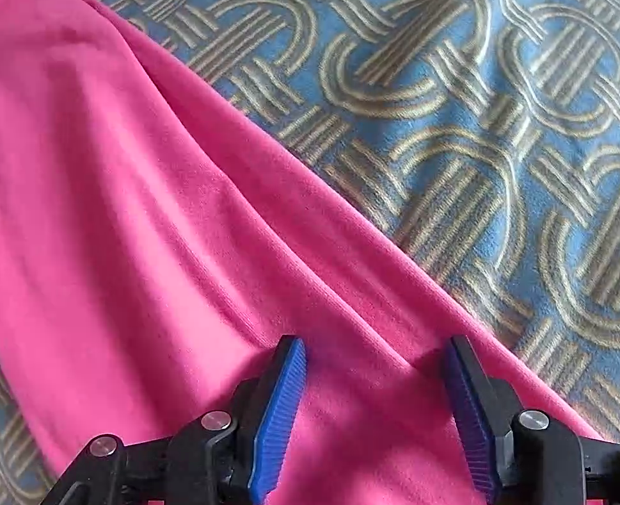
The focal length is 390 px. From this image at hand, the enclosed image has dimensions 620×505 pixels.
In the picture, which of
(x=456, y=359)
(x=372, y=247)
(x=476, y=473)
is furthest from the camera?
(x=372, y=247)

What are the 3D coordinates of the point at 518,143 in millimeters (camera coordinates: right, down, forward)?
(73, -39, 123)

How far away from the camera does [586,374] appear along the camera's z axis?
10.1cm

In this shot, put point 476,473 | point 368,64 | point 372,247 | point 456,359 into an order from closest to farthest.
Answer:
point 476,473, point 456,359, point 372,247, point 368,64

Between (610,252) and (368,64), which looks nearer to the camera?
(610,252)

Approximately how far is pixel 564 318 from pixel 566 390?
0.02m

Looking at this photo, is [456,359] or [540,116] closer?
[456,359]

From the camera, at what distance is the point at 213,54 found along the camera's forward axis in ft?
0.49

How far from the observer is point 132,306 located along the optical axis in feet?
0.38

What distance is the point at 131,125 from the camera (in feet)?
0.45

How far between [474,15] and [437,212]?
91 mm

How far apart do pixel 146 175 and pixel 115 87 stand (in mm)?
50

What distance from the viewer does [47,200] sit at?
0.445 ft

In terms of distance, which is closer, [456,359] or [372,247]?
[456,359]

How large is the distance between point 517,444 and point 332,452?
0.06 m

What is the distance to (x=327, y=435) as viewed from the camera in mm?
107

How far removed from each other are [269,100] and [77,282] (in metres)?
0.10

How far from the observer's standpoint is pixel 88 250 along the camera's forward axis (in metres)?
0.13

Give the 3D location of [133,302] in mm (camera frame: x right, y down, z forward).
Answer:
(-57, 16, 117)

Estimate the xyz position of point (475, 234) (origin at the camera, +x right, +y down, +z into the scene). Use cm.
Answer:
(5.2, -0.5, 11.8)

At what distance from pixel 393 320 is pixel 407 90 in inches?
3.18

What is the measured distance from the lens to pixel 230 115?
0.436 feet

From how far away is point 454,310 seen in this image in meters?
0.11
